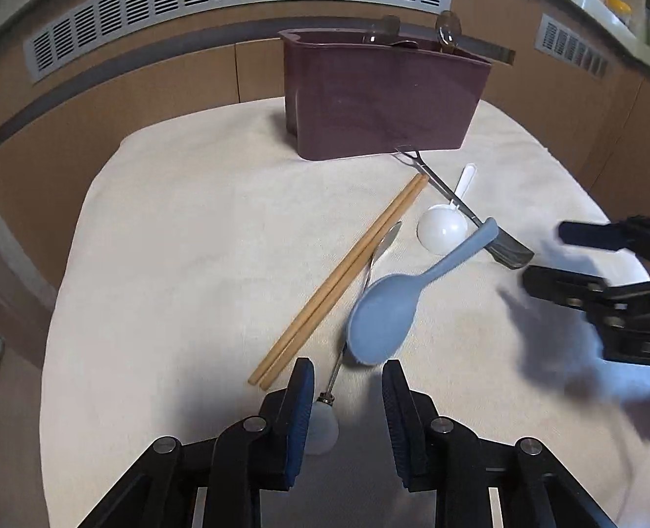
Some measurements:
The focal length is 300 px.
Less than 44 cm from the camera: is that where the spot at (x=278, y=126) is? yes
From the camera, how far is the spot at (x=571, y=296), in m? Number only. 0.110
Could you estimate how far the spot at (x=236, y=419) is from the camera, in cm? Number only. 11.7
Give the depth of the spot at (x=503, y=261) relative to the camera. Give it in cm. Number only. 17.8
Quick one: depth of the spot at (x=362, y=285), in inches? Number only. 6.5
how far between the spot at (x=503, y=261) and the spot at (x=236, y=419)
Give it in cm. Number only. 18.6
